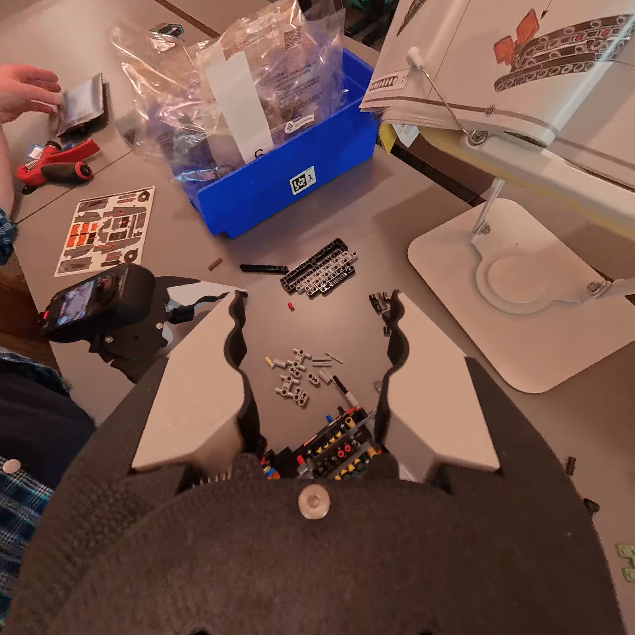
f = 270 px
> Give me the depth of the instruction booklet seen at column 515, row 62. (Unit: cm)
15.6 centimeters.
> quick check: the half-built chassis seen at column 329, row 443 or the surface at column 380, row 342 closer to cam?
The half-built chassis seen at column 329, row 443.
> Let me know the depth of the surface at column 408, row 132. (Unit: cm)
32.7 centimeters.
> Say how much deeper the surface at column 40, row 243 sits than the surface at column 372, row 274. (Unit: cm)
10.5 centimeters.
